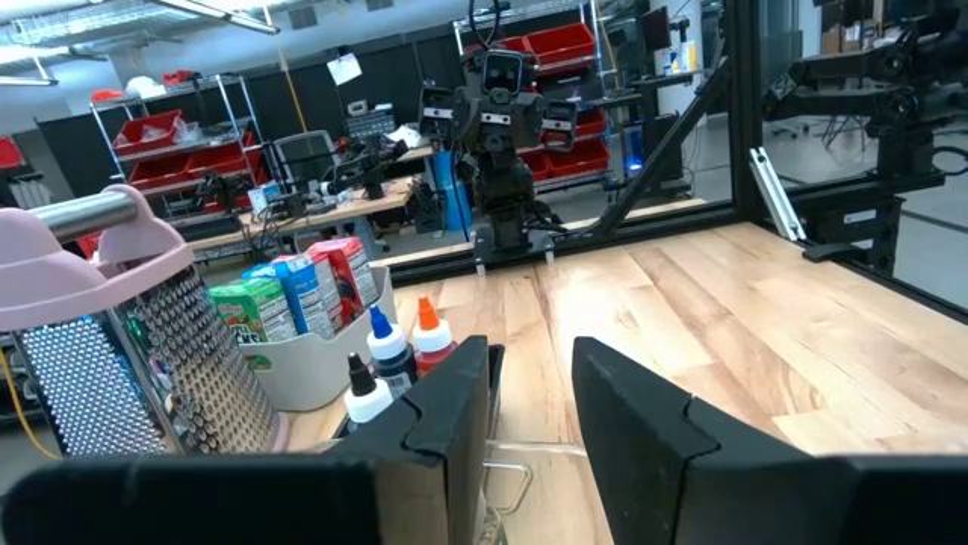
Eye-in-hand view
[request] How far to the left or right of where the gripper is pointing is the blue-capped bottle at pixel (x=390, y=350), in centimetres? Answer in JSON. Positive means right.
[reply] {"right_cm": -8.4}
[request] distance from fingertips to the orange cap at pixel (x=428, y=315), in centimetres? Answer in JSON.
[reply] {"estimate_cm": 26.0}
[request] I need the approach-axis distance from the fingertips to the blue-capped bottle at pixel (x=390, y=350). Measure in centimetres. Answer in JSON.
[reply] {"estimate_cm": 23.2}
